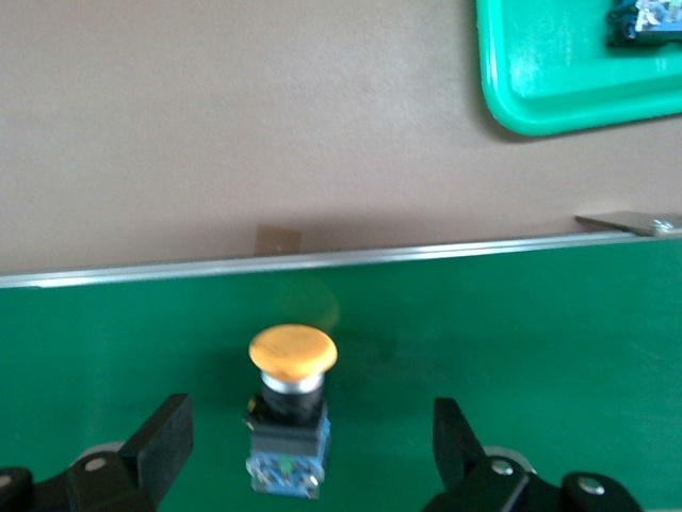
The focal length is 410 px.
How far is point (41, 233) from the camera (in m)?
0.276
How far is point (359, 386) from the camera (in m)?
0.208
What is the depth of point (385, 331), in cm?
20.1
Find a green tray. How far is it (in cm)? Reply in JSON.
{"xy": [552, 77], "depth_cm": 23.6}
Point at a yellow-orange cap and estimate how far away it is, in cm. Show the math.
Position in the image: (292, 352)
Endpoints: (249, 353), (336, 353)
Size in the image = 336 − 249 = 87 px
Actual size ≈ 3.8 cm
Distance = focal length × actual size ÷ size in the image = 410 × 3.8 ÷ 87 = 17.9 cm
